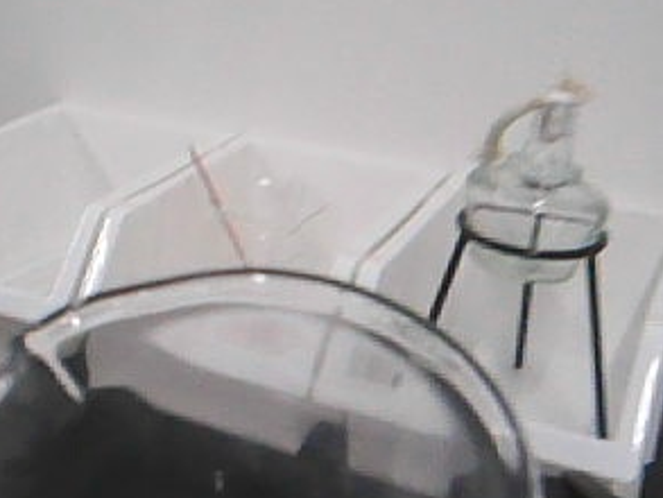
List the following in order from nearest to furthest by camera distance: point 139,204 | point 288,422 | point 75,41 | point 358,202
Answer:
point 288,422 < point 139,204 < point 358,202 < point 75,41

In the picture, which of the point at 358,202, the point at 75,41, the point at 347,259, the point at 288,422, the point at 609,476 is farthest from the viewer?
the point at 75,41

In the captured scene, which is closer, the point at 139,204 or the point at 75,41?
the point at 139,204

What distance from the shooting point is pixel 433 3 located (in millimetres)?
725

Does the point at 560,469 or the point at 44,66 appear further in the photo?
the point at 44,66

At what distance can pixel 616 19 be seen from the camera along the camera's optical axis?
0.687 m

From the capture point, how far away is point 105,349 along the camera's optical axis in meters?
0.110

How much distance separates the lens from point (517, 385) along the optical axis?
70.6cm

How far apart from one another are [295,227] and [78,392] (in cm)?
62.4

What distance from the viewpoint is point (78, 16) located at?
827mm

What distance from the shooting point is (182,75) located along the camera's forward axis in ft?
2.658

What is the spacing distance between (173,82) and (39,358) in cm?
72.2

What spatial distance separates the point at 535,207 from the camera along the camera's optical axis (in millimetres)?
602

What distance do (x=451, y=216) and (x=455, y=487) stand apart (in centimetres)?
58.7

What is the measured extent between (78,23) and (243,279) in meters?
0.756

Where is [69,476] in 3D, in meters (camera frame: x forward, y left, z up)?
(0.115, 0.027, -0.024)

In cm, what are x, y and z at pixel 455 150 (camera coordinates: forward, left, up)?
(75.1, -8.2, 6.6)

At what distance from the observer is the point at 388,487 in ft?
0.392

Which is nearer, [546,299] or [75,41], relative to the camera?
[546,299]

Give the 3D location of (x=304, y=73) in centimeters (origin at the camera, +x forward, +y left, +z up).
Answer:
(77.3, 1.9, 12.1)

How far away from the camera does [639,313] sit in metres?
0.664

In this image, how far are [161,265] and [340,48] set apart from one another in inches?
7.73
